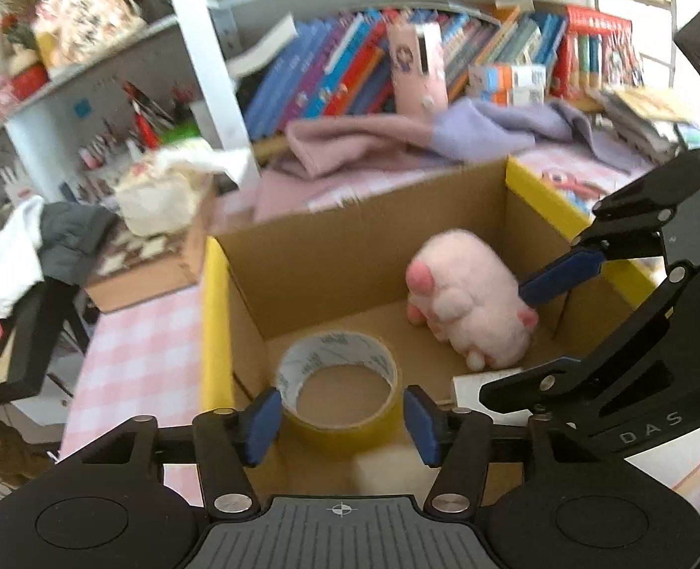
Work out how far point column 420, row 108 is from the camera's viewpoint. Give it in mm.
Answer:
The camera is 533 millimeters from point column 420, row 108.
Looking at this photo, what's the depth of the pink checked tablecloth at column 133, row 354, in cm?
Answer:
34.3 centimeters.
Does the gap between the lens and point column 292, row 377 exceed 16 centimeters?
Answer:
yep
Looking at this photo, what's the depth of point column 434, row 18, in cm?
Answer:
Roughly 50.3 centimeters.
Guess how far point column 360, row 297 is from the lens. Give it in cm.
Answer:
About 31.7 centimeters.
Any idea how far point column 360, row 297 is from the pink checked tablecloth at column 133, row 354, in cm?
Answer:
Approximately 24.9 centimeters.
